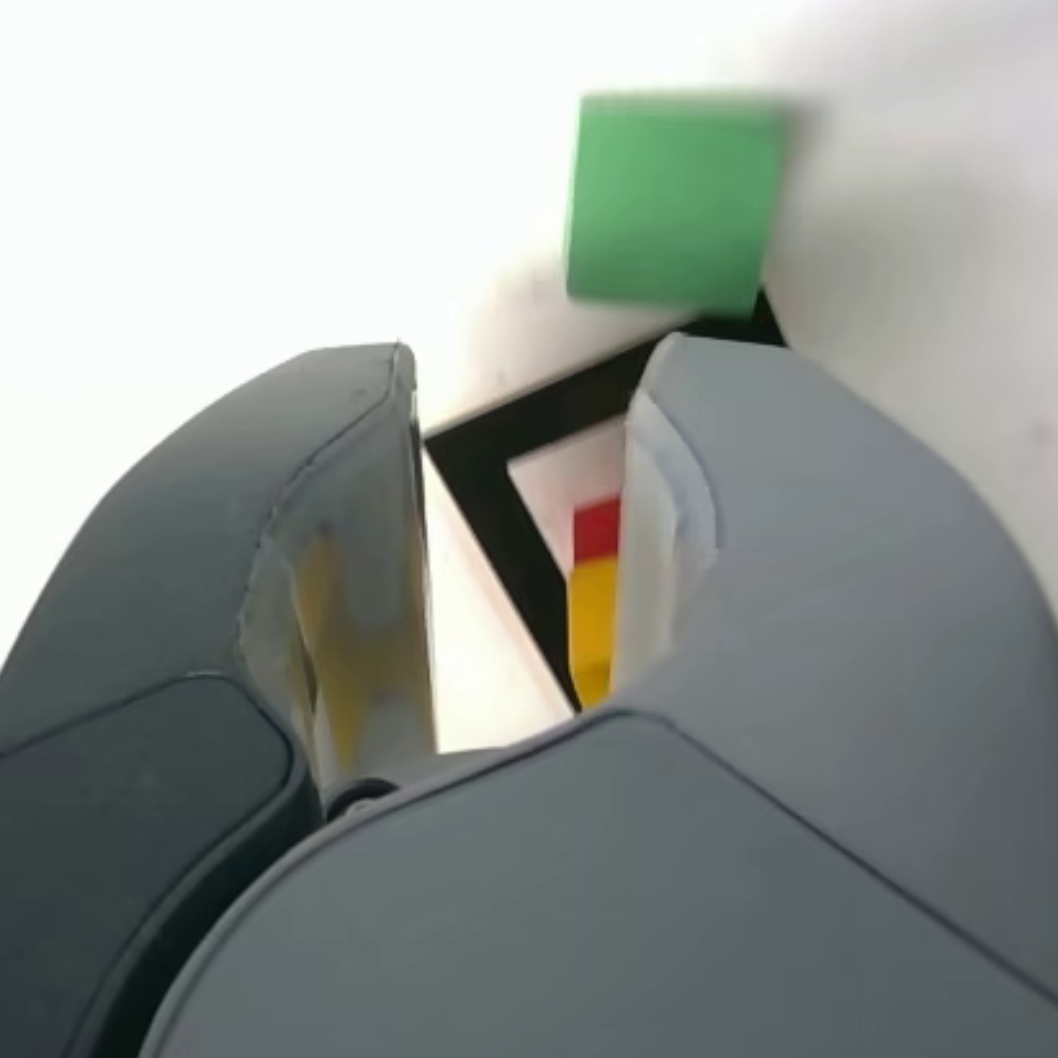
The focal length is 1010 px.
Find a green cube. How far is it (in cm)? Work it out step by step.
Position in the image: (675, 194)
Edges: (571, 190), (776, 210)
Size in pixels = sqrt((776 - 571)^2 + (210 - 190)^2) = 206 px
Real size: about 4.1 cm
Distance = focal length * real size / size in pixels = 1010 * 4.1 / 206 = 20.1 cm
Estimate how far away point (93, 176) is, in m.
0.259
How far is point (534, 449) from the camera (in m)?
0.275
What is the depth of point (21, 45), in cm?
24.7
